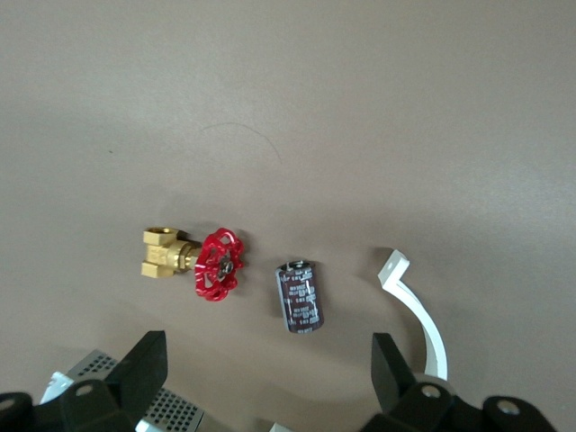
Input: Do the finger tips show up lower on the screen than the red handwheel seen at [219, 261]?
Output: Yes.
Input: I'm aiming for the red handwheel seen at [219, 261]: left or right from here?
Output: Left, as far as I can tell.
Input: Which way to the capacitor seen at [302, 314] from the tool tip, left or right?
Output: Looks like right.
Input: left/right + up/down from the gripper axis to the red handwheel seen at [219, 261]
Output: Go 38 millimetres to the left and 28 millimetres up.
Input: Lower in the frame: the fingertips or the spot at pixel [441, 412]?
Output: In the frame, the spot at pixel [441, 412] appears lower than the fingertips.
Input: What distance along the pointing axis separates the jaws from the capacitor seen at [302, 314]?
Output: 81 millimetres more.
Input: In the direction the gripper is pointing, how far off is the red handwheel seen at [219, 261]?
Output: 74 millimetres along the approach axis.
